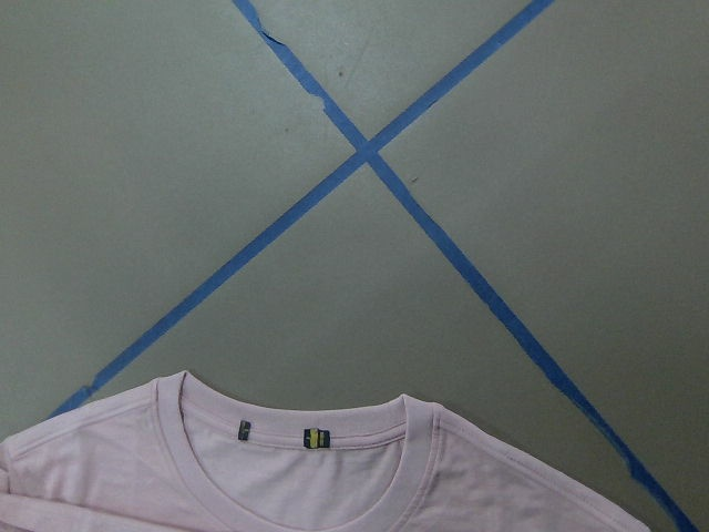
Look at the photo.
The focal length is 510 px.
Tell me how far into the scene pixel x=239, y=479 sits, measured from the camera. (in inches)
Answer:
Approximately 13.4 in.
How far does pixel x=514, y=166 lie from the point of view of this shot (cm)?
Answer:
Approximately 32.9 cm.
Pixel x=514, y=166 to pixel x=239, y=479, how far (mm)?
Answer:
Approximately 272 mm.
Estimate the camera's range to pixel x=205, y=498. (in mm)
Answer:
Approximately 342 mm.
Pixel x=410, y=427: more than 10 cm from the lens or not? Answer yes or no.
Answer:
Yes.
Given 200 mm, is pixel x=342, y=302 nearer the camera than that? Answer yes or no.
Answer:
No.
